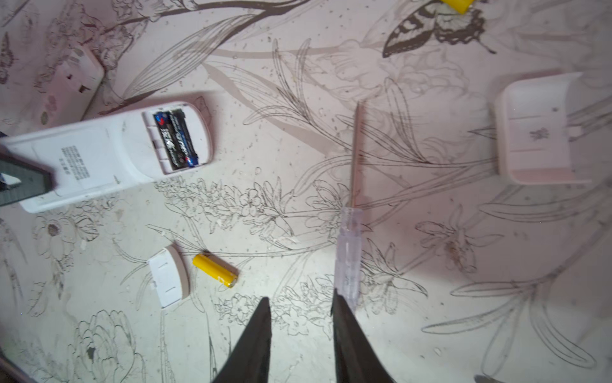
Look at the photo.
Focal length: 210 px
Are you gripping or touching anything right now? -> No, nothing is in my gripper.
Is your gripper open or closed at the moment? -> It's open, with a gap between the fingers.
How much farther than the table at (430, 331) is the loose yellow battery at (215, 270) from the camera, in cm? Roughly is fine. -> about 5 cm
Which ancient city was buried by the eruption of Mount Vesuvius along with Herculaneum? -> Pompeii
depth of the screwdriver at (348, 245)
In cm, please. Roughly is fine. -> about 16 cm
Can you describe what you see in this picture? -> A screwdriver with a clear handle, a white device with its battery compartment open, small yellow items and some white plastic pieces lie on a surface printed with flowers and a butterfly.
